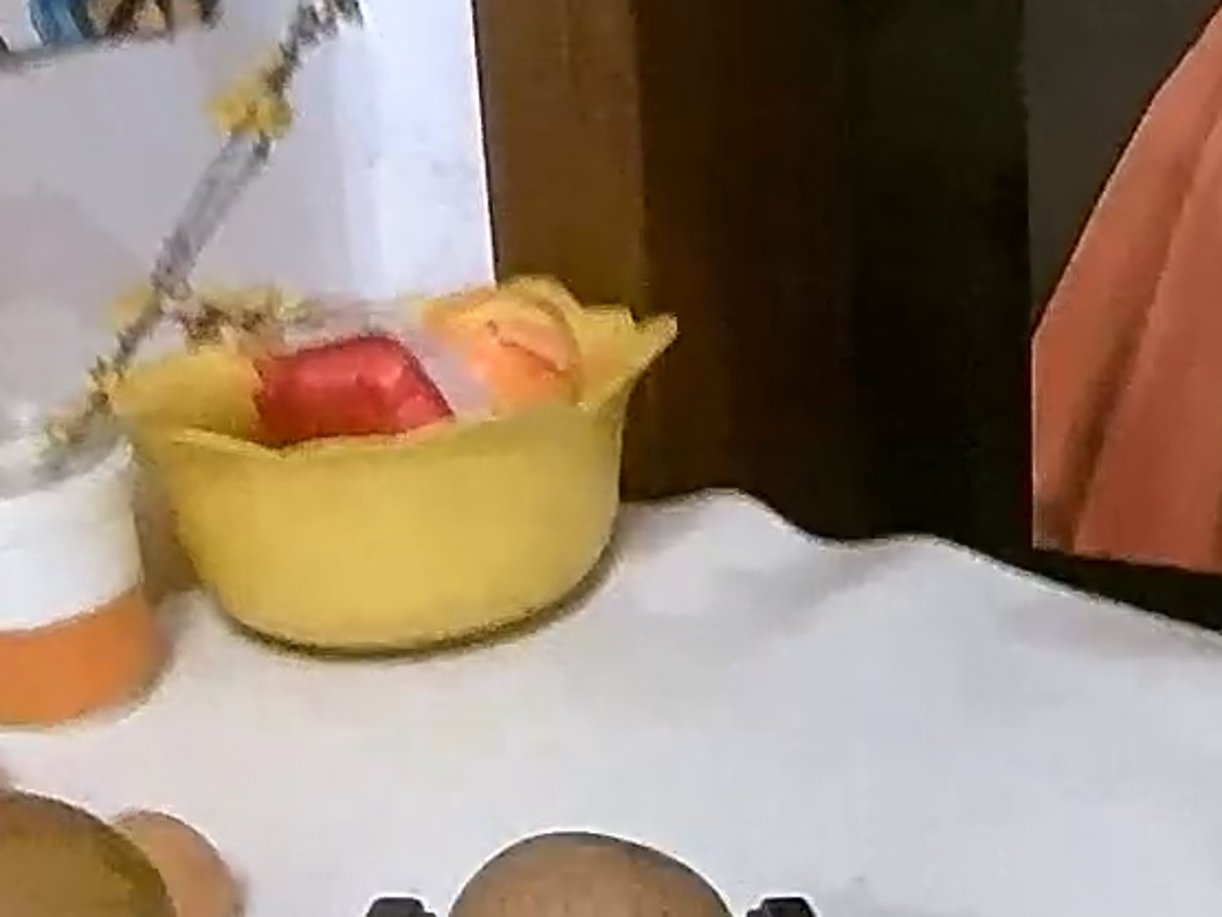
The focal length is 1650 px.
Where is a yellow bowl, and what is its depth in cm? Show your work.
Pixel: (442, 533)
Edges: (176, 528), (622, 435)
Apparent size = sqrt((622 - 176)^2 + (528 - 435)^2) = 456 px
Physical size ≈ 16.6 cm
Depth = focal length * physical size / apparent size = 1650 * 16.6 / 456 = 60.1 cm
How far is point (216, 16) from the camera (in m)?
0.664
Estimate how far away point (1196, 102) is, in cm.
75.5
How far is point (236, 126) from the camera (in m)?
0.540
